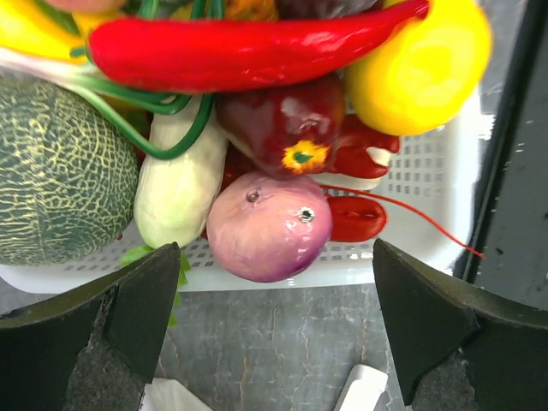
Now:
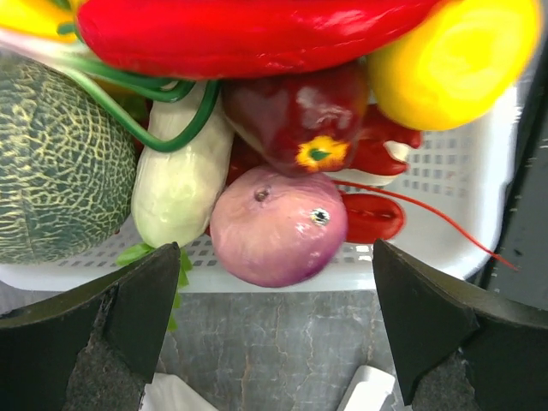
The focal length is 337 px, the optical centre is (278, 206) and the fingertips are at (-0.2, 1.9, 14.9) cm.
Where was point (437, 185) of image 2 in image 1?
[417, 187]
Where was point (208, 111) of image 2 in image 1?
[203, 122]
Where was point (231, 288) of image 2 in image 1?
[227, 286]
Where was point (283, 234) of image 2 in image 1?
[273, 231]
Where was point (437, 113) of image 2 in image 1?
[406, 119]
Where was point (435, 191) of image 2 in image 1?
[415, 192]
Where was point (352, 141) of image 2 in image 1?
[332, 145]
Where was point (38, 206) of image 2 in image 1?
[50, 209]
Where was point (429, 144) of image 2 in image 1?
[408, 149]
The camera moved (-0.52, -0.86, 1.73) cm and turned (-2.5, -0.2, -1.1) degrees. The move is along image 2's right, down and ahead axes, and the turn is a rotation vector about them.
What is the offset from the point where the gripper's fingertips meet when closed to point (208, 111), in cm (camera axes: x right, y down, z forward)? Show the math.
Same point in image 1: (203, 122)
Lens distortion: small
With the camera's turn undone = (203, 122) rotated by (2.5, 0.2, 1.1) degrees = (205, 105)
Disparity in y = 105 − 111 = -6 px, too small to triangulate
Estimated depth ≈ 17.2 cm
Right of the camera = (x − centre x) × depth ÷ focal length = (208 − 278) × 17.2 ÷ 337 = -3.6 cm
Down from the camera = (y − centre y) × depth ÷ focal length = (111 − 206) × 17.2 ÷ 337 = -4.8 cm
Offset = (right, down, depth) − fingertips = (-3.6, -4.8, 17.2) − (-0.2, 1.9, 14.9) = (-3.4, -6.7, 2.3) cm
Would closing now pinch that exact spot? no
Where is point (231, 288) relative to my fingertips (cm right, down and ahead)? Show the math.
Same point in image 1: (227, 286)
Lens distortion: small
With the camera's turn undone = (227, 286) rotated by (2.5, 0.2, 1.1) degrees = (227, 270)
Disparity in y = 270 − 288 = -18 px
Pixels from centre = 270 − 206 = 64 px
Depth = (focal length × move down − pixels from centre × move ahead) ÷ disparity = (337 × (-0.86) − 64 × 1.73) ÷ (-18) = (-289.82 − 110.72) ÷ (-18) = -400.54 ÷ (-18) = 22.3 cm
Right of the camera = (x − centre x) × depth ÷ focal length = (231 − 278) × 22.3 ÷ 337 = -3.1 cm
Down from the camera = (y − centre y) × depth ÷ focal length = (288 − 206) × 22.3 ÷ 337 = 5.4 cm
Offset = (right, down, depth) − fingertips = (-3.1, 5.4, 22.3) − (-0.2, 1.9, 14.9) = (-2.9, 3.5, 7.4) cm
Would closing now pinch that exact spot? no
